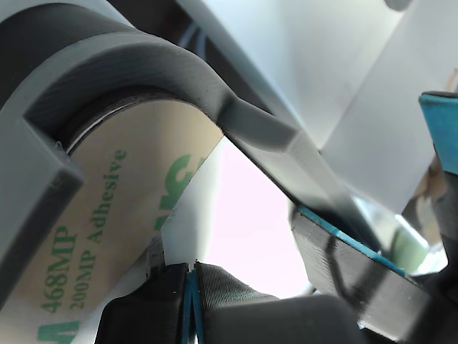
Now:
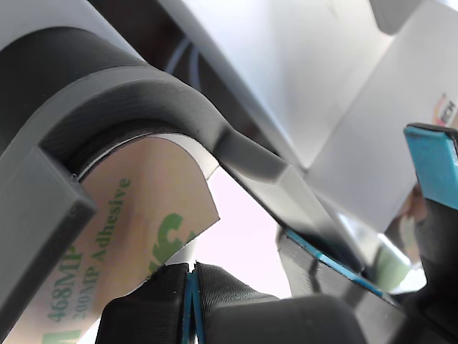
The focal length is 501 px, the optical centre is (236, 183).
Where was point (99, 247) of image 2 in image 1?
[95, 227]
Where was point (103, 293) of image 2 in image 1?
[102, 280]
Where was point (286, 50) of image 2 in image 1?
[293, 28]
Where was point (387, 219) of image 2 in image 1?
[404, 200]
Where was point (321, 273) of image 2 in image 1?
[339, 251]
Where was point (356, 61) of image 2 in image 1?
[365, 39]
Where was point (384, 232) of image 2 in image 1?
[401, 213]
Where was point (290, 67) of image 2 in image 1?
[297, 45]
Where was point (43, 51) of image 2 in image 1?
[33, 26]
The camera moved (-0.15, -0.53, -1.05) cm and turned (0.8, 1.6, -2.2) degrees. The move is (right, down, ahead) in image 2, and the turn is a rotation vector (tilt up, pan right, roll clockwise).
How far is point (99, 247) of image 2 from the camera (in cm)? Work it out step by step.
In image 1: (95, 227)
Lens distortion: too large to triangulate
Depth by eye ≈ 11.3 cm
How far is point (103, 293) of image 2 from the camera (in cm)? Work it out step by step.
In image 1: (102, 280)
Lens distortion: too large to triangulate
Depth by eye ≈ 12.2 cm
